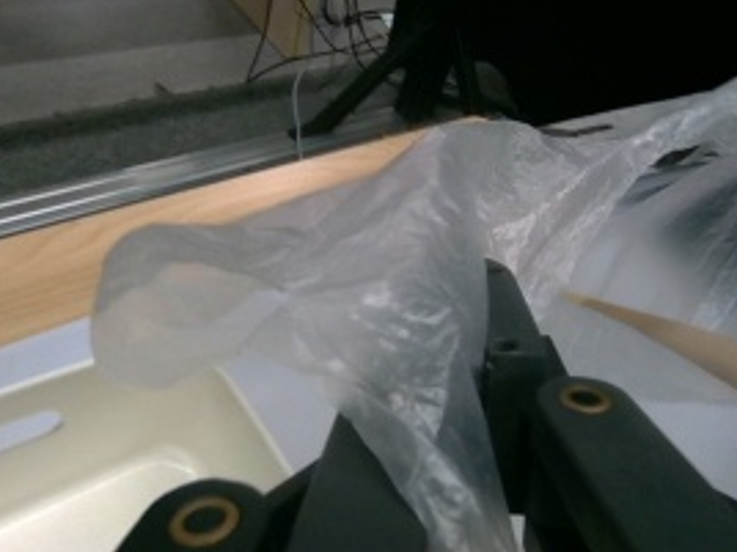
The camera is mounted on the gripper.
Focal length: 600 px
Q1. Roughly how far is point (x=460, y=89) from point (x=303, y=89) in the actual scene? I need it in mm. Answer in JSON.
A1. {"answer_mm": 412}

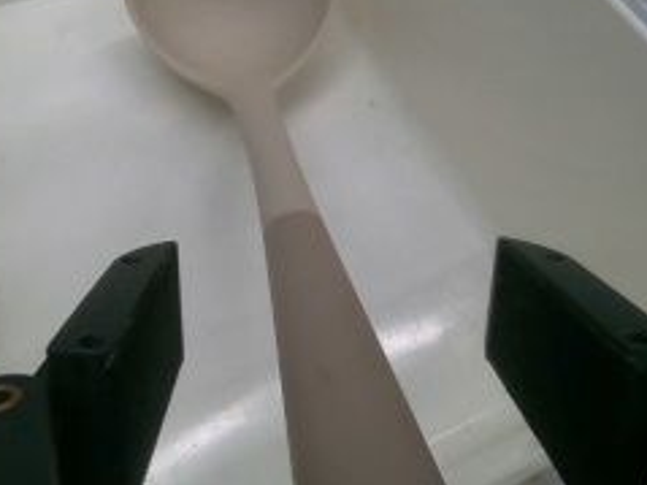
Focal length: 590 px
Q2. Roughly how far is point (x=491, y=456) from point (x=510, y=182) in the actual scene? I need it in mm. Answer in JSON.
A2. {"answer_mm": 93}

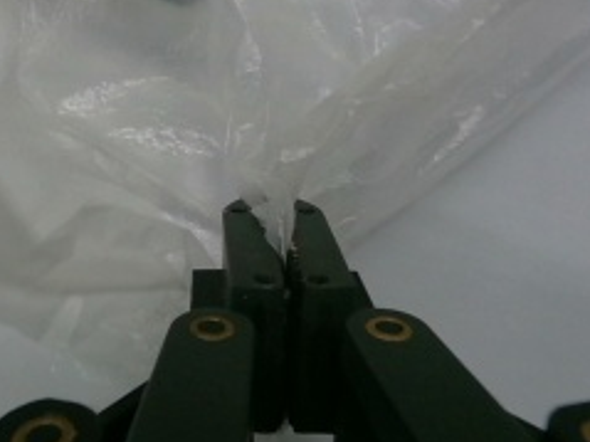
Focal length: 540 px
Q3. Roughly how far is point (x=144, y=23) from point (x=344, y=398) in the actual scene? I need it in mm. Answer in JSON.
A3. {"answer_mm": 120}

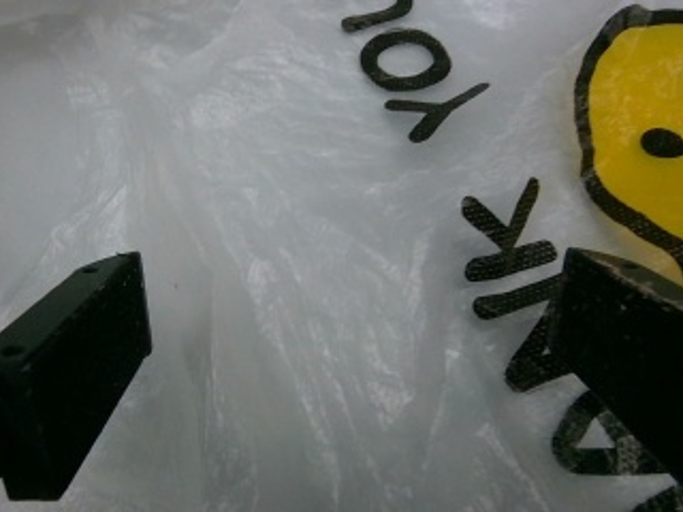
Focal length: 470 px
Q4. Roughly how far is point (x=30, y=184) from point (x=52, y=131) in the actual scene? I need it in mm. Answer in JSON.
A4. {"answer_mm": 19}

